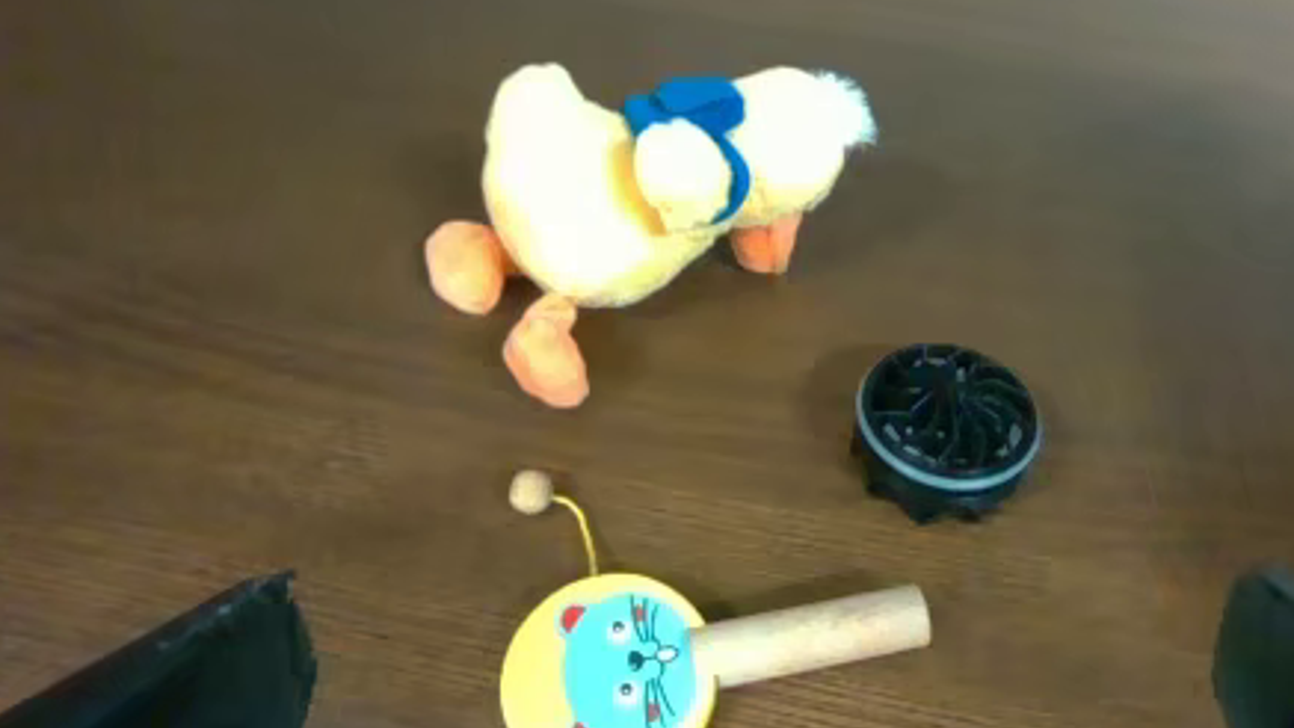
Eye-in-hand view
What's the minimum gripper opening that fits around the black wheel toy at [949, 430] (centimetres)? 5.1
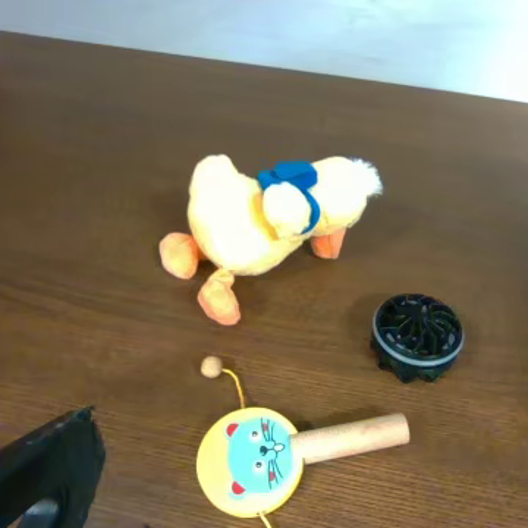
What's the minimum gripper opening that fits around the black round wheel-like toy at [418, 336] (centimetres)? 5.0
